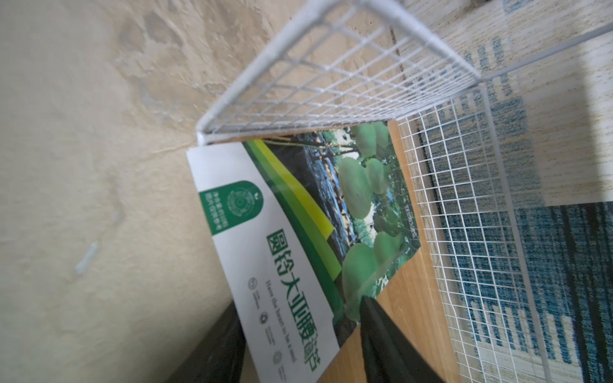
### How far away from the viewer does the seed bag near (298, 232) sit?
It's roughly 4in from the lens.

### How far away from the viewer does the spot at (319, 166) sit?
It's roughly 5in from the lens.

### How far away from the viewer does the spot at (165, 230) sit?
It's roughly 3in from the lens.

### How far away from the viewer does the spot at (214, 73) sit?
It's roughly 4in from the lens.

### How far away from the viewer does the spot at (529, 297) sit?
It's roughly 12in from the lens.

### How far away from the viewer does the spot at (360, 254) sit?
It's roughly 5in from the lens.

### I want the depth gap: how far behind the spot at (74, 315) is the spot at (554, 133)?
7in more distance.

